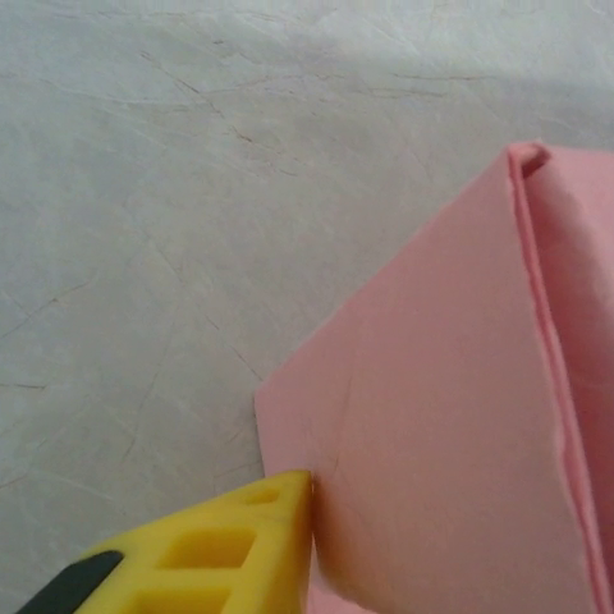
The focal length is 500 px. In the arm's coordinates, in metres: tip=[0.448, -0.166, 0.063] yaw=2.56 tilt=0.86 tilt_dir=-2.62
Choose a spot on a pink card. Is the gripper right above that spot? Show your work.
Pink card: pixel (566, 352)
Spot straight below the gripper: (374, 498)
Error right in the image ≈ -0.003 m
Error up in the image ≈ 0.018 m
Image right, in the arm's axes = (cos(yaw), sin(yaw)) = (cos(2.56), sin(2.56)) = (-0.836, 0.549)
Image up, in the arm's axes = (-sin(yaw), cos(yaw)) = (-0.549, -0.836)
Move = error right × image right + error up × image up = -0.003 × (-0.836, 0.549) + 0.018 × (-0.549, -0.836) = (-0.007, -0.017) m
Goal = tip + move = (0.448, -0.166) + (-0.007, -0.017) = (0.441, -0.183) m
Distance to move = √((-0.007)² + (-0.017)²) = 0.018 m
Lined up (within 0.02 m)? 0.018 < 0.02, so yes
